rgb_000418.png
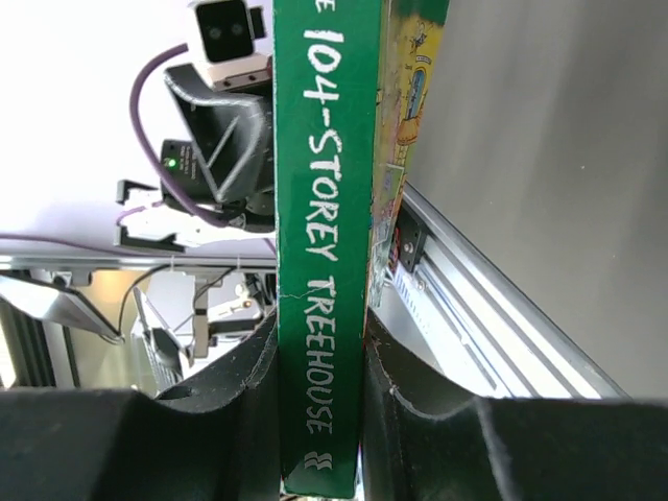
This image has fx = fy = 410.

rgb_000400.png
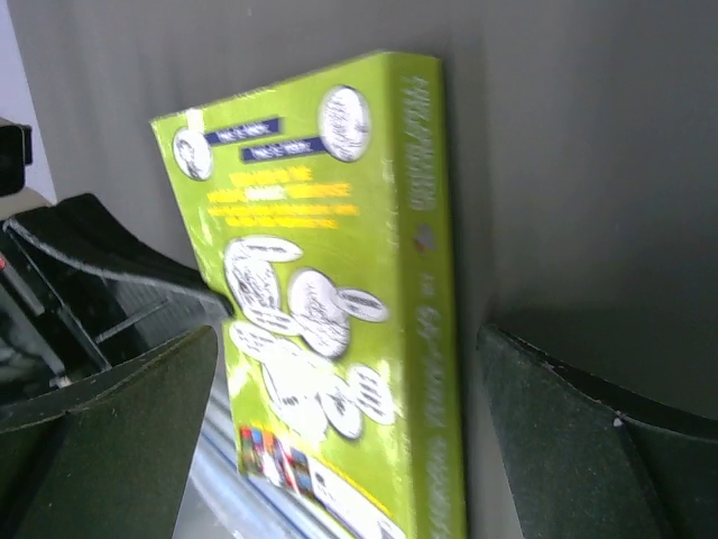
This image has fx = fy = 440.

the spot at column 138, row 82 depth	31.3 cm
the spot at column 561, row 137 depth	11.5 cm
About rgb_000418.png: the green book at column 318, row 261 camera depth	9.4 cm
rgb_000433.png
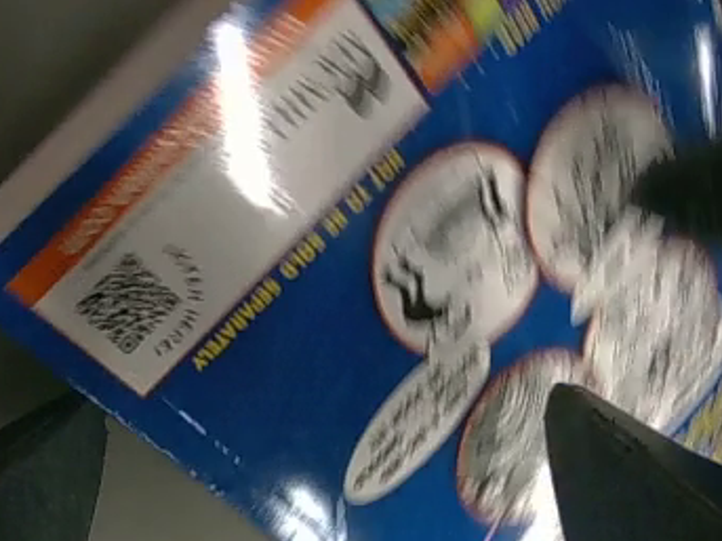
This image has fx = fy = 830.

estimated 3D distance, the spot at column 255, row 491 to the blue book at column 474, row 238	5.8 cm
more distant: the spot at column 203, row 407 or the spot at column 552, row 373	the spot at column 552, row 373
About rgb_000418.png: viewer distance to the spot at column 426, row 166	50.7 cm
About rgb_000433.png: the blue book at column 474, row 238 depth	14.5 cm
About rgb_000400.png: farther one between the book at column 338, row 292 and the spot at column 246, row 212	the spot at column 246, row 212
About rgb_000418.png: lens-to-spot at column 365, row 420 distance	10.2 cm
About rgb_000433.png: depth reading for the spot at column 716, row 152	12.8 cm
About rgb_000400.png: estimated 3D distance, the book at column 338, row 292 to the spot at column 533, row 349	6.8 cm
